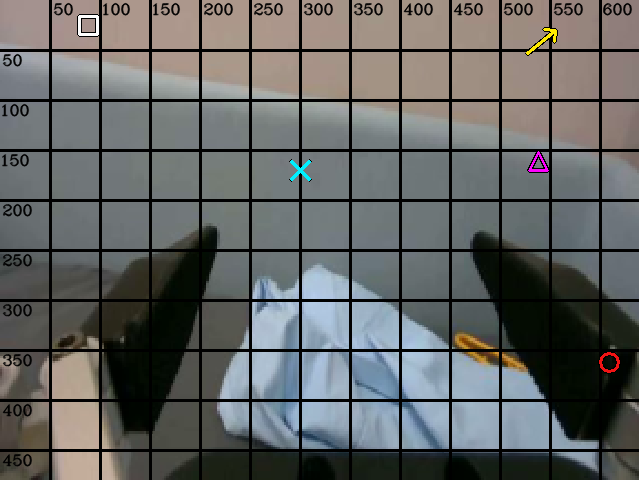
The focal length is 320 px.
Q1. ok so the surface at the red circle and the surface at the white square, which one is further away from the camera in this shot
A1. Looks like the surface at the white square.

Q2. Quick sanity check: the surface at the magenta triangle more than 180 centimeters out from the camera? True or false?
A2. false

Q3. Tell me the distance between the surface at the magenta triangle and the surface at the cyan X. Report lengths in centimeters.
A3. About 54.2 centimeters, straight-line.

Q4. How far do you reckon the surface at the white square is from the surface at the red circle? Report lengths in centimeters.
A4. It comes to 106.6 centimeters.

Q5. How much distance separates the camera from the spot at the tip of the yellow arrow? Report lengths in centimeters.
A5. The spot at the tip of the yellow arrow sits about 78.2 centimeters away.

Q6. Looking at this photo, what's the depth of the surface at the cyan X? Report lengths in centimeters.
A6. Maybe 74.9 centimeters.

